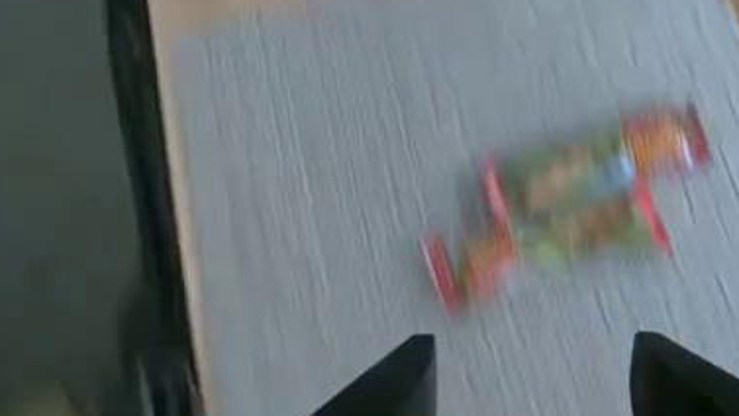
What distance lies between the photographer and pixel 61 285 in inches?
17.72

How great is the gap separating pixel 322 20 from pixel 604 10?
0.19 metres

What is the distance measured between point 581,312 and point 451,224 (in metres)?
0.09

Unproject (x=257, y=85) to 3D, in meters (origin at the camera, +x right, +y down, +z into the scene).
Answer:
(-0.071, -0.080, 0.440)

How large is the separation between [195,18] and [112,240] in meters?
0.16

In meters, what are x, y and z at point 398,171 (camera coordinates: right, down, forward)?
(0.020, -0.022, 0.398)

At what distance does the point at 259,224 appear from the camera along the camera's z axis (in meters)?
0.40

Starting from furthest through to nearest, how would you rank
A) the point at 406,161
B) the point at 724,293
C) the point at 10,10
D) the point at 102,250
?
1. the point at 10,10
2. the point at 102,250
3. the point at 406,161
4. the point at 724,293

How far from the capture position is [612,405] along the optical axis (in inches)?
12.78

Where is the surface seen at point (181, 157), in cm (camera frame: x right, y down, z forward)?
(-11.7, -3.1, 43.2)

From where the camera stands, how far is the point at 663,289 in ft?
1.11

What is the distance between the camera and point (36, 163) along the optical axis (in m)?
0.47

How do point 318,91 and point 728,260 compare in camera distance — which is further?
point 318,91

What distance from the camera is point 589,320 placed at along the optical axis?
34.2cm

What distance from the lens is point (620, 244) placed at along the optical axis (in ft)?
1.14

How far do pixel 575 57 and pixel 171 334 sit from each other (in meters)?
0.30

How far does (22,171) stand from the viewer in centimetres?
47.9

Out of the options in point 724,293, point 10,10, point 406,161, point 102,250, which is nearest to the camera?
point 724,293

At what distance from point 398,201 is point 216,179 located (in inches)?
4.62

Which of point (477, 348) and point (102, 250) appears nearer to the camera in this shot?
point (477, 348)

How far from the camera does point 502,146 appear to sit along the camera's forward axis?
1.275 feet

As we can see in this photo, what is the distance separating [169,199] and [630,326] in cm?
29.1

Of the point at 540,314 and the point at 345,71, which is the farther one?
the point at 345,71
